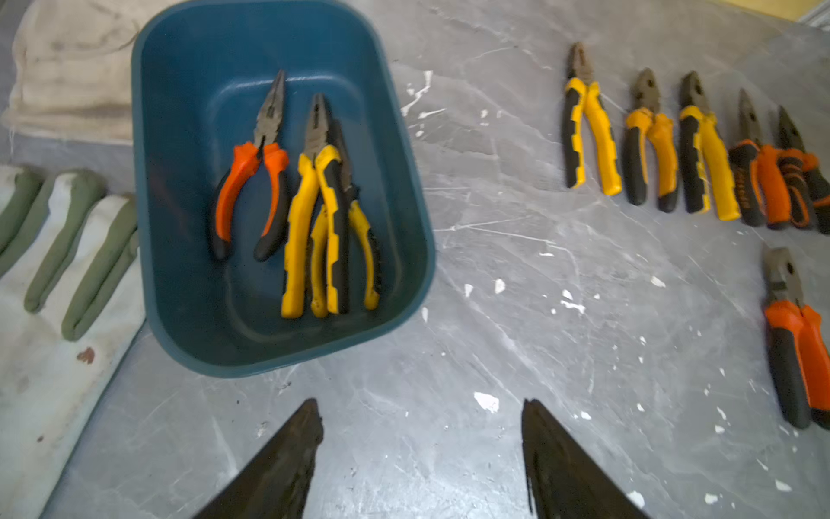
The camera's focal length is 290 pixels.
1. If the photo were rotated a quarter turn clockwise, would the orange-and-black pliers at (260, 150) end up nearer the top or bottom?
top
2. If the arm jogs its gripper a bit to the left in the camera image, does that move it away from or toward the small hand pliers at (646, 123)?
away from
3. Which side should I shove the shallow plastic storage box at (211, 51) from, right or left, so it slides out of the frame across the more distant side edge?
left
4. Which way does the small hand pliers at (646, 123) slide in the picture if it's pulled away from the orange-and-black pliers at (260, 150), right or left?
right
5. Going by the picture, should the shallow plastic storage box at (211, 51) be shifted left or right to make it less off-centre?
right
